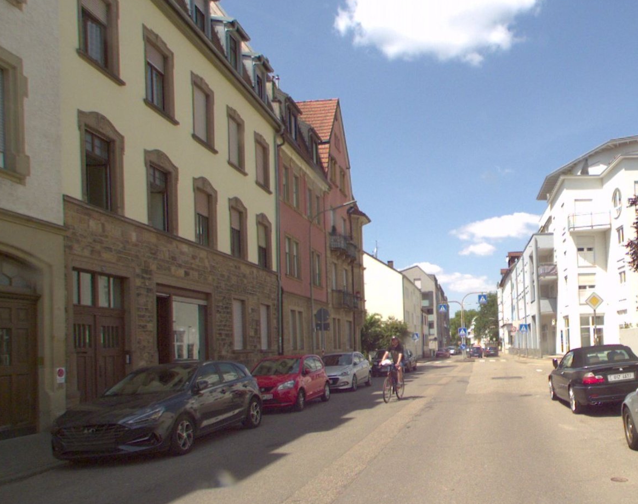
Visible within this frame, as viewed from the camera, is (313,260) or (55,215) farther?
(313,260)

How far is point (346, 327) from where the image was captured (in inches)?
1368

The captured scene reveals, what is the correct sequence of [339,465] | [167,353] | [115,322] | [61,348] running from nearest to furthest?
[339,465] → [61,348] → [115,322] → [167,353]

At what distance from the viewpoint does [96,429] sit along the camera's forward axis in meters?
8.41

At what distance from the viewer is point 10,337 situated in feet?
41.7

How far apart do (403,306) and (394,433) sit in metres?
50.9

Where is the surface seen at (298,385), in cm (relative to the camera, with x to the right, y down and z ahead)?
(-44, 339, 1400)

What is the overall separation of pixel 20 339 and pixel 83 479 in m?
5.31

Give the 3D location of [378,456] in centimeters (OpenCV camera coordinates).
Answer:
(79, 272, 700)

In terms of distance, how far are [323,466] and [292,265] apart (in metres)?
20.3

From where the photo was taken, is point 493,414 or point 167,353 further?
point 167,353

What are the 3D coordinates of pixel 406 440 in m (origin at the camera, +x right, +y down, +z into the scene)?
(1.34, 2.86, 7.91)

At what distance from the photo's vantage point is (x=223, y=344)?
1929cm

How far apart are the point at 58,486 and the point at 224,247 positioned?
13075 millimetres

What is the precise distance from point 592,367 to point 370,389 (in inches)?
437

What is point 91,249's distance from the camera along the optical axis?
14.1m

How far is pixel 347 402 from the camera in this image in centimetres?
1539

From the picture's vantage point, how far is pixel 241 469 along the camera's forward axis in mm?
7057

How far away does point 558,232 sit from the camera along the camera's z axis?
40946 mm

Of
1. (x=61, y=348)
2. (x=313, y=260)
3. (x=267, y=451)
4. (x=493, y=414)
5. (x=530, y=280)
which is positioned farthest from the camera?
(x=530, y=280)

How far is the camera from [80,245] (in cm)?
1377

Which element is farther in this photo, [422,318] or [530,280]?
[422,318]

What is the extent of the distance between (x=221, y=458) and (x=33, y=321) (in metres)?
6.27
